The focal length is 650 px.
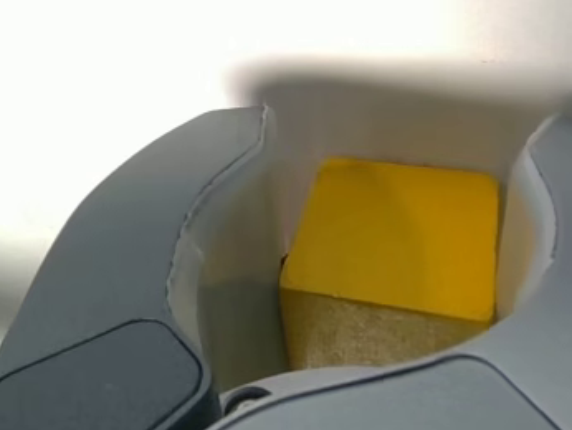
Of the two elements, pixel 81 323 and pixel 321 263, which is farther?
pixel 321 263

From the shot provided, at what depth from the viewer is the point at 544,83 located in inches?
4.83

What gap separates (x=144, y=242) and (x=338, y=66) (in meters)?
0.064

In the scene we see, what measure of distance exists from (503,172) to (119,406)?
3.95 inches

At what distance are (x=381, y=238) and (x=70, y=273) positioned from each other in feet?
0.212

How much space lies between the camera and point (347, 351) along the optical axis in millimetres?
129

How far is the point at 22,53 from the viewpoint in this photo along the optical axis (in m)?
0.156

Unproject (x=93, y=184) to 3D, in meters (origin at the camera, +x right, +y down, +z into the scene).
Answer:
(-0.055, -0.009, 0.184)

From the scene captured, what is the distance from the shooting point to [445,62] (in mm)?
125

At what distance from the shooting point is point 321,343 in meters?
0.130

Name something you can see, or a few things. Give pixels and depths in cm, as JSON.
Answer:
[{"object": "yellow cube", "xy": [397, 235], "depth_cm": 12.9}]

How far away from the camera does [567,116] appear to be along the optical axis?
0.412 feet

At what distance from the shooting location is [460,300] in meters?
0.117

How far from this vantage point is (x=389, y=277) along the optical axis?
0.402ft

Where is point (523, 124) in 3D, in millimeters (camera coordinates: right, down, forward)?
(48, -18, 130)

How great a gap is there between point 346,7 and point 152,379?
0.270ft

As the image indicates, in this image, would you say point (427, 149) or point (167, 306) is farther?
point (427, 149)

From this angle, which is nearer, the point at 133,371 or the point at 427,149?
the point at 133,371
